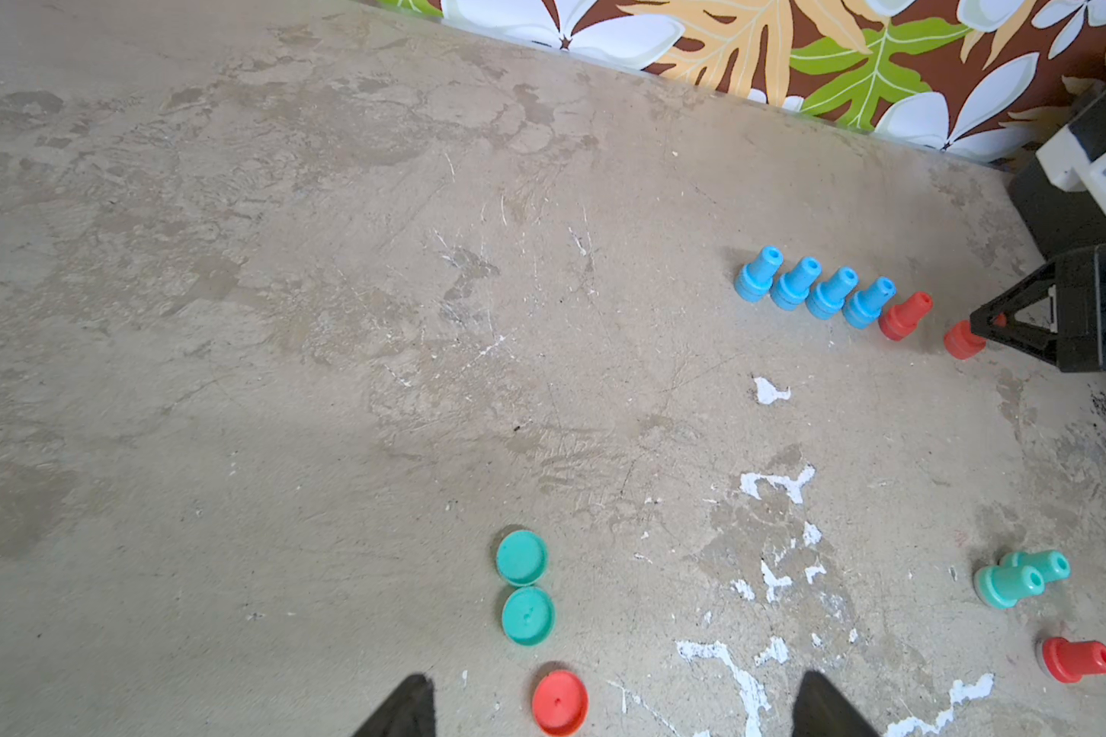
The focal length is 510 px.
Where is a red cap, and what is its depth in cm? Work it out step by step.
Pixel: (560, 701)
Edge pixels: (541, 679), (578, 728)
Span in the image = √((578 - 541)² + (728 - 679)²) = 61 px
Physical span ≈ 2.7 cm
Depth = focal length · physical span / span in the image = 510 · 2.7 / 61 = 22.6 cm
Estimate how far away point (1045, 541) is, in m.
0.393
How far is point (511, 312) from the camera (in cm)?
33.3
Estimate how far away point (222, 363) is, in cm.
26.6
